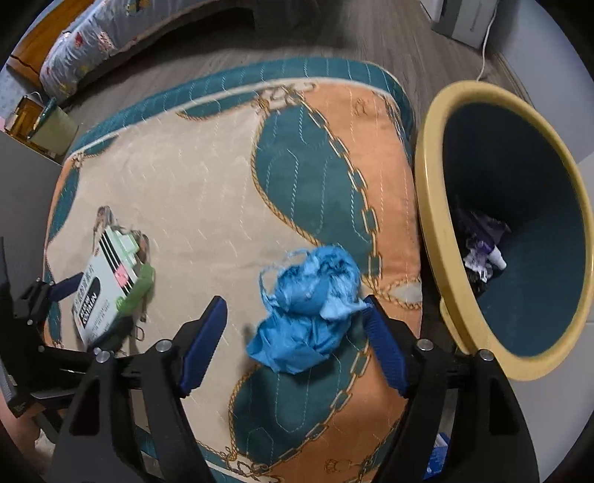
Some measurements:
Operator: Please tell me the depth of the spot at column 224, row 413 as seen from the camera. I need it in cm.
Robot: roughly 12.6 cm
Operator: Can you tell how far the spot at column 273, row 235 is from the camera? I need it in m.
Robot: roughly 0.145 m
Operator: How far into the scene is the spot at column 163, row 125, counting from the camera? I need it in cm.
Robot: roughly 18.7 cm
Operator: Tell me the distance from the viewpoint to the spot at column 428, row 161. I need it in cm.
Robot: roughly 11.2 cm
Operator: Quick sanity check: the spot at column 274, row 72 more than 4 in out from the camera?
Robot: yes
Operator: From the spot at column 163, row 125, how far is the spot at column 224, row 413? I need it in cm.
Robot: roughly 26.8 cm
